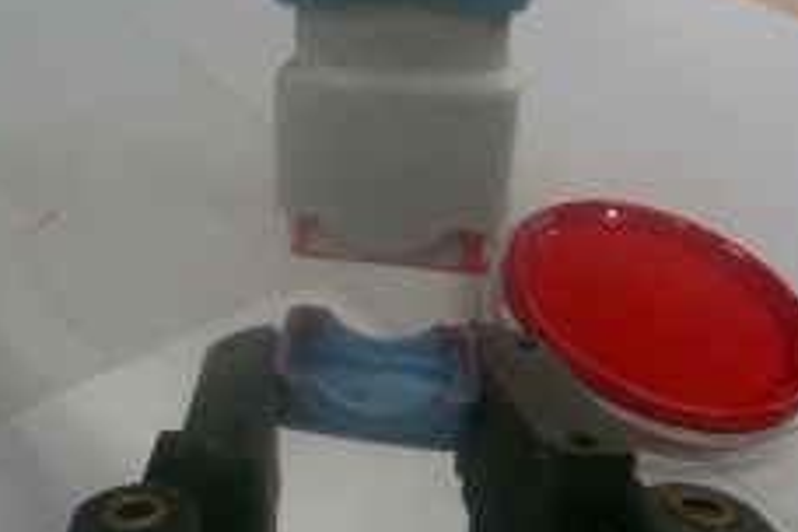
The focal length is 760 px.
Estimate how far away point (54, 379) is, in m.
0.158
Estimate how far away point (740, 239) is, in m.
0.227
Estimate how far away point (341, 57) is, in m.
0.076
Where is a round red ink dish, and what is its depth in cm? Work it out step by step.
Position in the image: (673, 320)
Endpoints: (540, 212), (787, 436)
Apparent size = √((787 - 540)² + (436 - 212)²) = 333 px
Actual size ≈ 7.6 cm
Depth = focal length × actual size / apparent size = 760 × 7.6 / 333 = 17.3 cm
